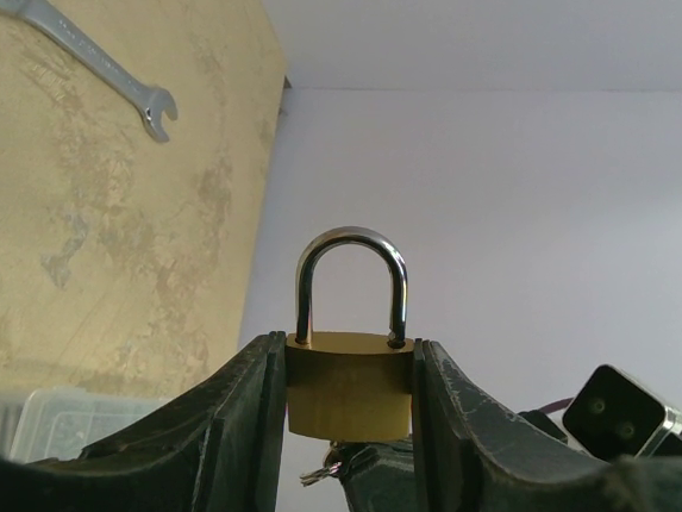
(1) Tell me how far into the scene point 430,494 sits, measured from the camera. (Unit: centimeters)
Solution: 9.8 cm, roughly.
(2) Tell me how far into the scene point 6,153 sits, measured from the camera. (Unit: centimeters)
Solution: 33.8 cm, roughly.
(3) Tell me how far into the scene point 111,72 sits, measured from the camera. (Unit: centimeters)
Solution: 42.5 cm, roughly.
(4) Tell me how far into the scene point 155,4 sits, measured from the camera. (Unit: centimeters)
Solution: 48.4 cm, roughly.
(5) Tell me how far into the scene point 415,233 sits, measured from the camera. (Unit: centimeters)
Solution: 77.0 cm, roughly.
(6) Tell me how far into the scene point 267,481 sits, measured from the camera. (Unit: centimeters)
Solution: 11.3 cm, roughly.
